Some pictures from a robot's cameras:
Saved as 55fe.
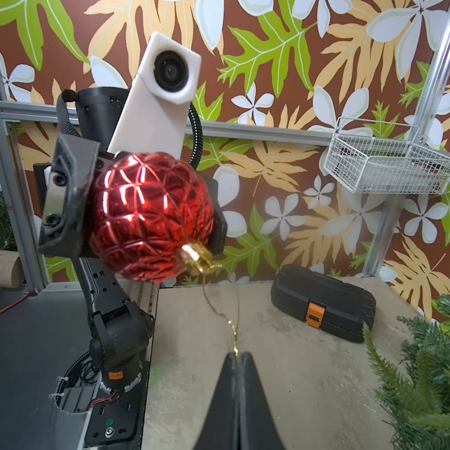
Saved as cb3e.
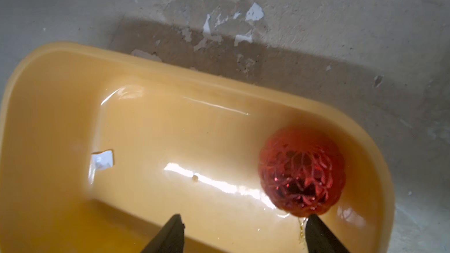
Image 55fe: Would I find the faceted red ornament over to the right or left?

Left.

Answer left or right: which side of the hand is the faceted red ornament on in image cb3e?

Right.

